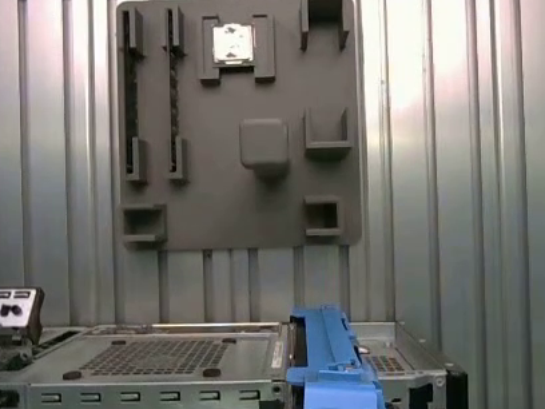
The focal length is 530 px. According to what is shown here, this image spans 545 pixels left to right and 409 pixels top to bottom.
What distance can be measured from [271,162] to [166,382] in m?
0.141

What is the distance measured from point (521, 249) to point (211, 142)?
28.9 cm

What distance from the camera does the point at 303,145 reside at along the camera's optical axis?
46.0 centimetres

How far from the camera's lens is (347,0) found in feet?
1.466

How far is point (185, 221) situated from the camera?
1.519 ft

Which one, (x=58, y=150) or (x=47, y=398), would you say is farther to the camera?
(x=58, y=150)

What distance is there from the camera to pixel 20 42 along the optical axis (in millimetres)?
484

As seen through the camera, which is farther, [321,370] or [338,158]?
[338,158]

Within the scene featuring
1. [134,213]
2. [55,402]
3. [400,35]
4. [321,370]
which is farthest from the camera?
[400,35]

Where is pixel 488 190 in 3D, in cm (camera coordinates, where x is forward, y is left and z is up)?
(45.9, -19.1, 1.2)

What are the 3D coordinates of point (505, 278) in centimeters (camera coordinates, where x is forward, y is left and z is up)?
(45.5, -20.6, -6.6)

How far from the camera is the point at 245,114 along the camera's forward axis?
1.515 feet

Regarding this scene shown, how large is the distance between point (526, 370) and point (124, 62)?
0.437 meters

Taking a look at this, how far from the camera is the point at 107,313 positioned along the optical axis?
470 millimetres

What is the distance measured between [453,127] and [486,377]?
0.223m

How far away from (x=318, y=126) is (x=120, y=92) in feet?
0.547

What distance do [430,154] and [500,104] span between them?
0.076 m

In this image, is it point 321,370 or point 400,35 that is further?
point 400,35

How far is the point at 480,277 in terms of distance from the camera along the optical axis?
1.498 feet

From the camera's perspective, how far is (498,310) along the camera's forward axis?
1.491ft

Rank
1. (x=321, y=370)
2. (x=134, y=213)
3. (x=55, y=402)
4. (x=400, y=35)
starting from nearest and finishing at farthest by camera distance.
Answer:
(x=321, y=370) → (x=55, y=402) → (x=134, y=213) → (x=400, y=35)

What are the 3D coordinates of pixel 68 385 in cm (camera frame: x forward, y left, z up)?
(29.3, 11.3, -10.0)

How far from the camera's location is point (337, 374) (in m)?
0.135
